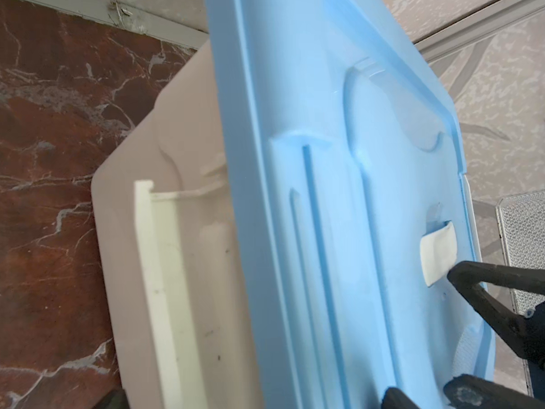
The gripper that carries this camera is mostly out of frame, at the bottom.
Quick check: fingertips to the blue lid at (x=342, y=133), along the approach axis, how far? 4 cm or so.
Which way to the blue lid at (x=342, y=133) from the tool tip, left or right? Going by the photo, right.
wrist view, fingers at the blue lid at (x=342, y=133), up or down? I'd say up.
